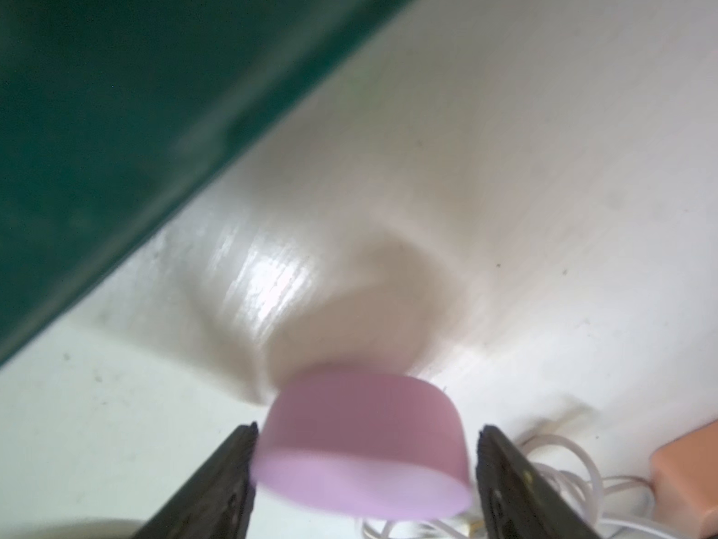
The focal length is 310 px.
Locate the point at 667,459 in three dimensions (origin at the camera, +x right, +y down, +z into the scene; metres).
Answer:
(0.184, 0.106, 0.178)

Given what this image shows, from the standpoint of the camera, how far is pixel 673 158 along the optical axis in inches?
3.28

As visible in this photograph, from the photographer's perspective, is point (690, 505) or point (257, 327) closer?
point (257, 327)

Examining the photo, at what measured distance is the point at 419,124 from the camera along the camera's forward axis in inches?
2.70

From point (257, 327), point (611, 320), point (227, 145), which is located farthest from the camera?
point (611, 320)

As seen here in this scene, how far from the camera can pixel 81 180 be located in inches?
2.43

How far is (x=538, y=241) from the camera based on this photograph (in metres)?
0.090

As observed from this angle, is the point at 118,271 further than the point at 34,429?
No

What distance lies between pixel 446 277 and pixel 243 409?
0.079 metres

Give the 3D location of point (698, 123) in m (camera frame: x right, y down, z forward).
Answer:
(0.091, -0.037, 0.079)

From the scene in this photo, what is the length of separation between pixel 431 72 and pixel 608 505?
1.002ft

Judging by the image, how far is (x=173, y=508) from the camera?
0.063 meters

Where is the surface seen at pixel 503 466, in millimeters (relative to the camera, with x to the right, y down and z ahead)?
(34, 44, 72)

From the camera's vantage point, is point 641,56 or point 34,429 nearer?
point 641,56

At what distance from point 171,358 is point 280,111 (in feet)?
0.233

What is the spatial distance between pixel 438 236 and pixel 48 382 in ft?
0.374

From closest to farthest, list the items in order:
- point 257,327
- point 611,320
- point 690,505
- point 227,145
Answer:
point 227,145 < point 257,327 < point 611,320 < point 690,505

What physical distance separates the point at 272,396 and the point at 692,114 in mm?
143

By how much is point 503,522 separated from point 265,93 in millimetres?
97

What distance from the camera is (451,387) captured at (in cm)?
11.8

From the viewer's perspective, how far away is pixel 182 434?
0.349ft

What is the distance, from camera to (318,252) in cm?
8.1

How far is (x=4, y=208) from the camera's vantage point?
6.2 cm
